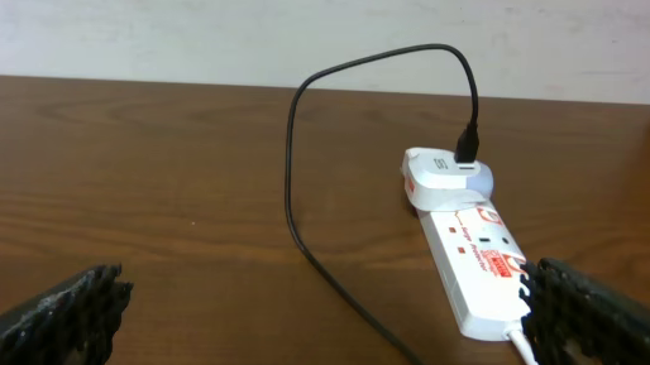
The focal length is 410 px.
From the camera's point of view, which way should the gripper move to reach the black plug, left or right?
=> Right.
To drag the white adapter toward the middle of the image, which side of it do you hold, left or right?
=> Left.
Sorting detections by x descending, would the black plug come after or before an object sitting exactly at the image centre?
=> Before.
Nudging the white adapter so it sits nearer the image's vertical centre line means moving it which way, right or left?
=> Left.
